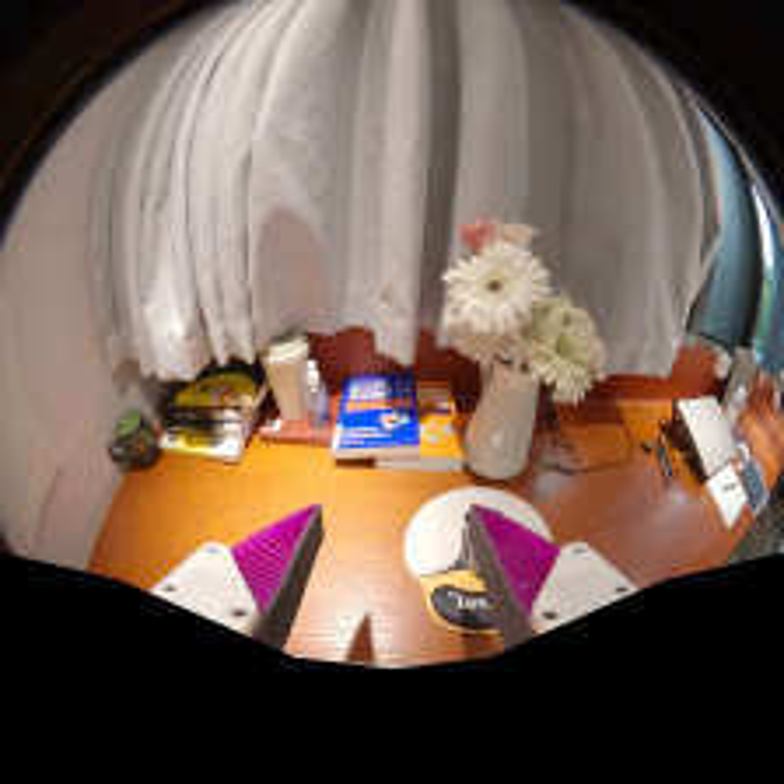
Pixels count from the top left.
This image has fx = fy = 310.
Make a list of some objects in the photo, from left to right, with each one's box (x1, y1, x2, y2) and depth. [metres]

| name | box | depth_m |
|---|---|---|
| red book | [256, 392, 343, 448] | 0.562 |
| white cup | [259, 332, 308, 420] | 0.489 |
| clear plastic bottle | [304, 360, 329, 427] | 0.535 |
| blue book | [332, 371, 420, 458] | 0.546 |
| white flower | [441, 242, 550, 354] | 0.302 |
| white flower | [452, 329, 511, 364] | 0.363 |
| pink flower | [462, 220, 494, 256] | 0.327 |
| white vase | [466, 364, 539, 480] | 0.458 |
| white flower | [525, 298, 606, 402] | 0.318 |
| black cable | [532, 406, 634, 476] | 0.565 |

